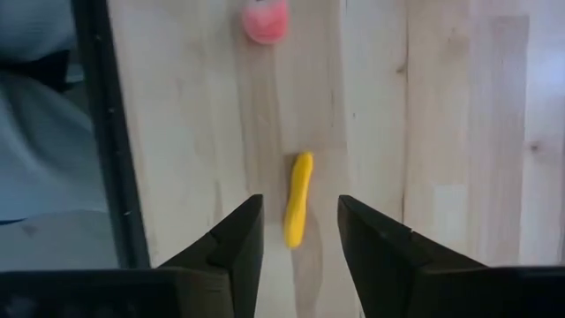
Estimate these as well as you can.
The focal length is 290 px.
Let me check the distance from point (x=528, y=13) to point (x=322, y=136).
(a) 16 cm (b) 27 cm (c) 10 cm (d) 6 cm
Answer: (a)
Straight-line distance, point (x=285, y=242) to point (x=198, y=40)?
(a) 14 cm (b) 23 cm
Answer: (a)
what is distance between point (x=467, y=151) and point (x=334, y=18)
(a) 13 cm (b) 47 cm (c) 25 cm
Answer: (a)
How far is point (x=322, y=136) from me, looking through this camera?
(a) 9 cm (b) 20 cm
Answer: (b)
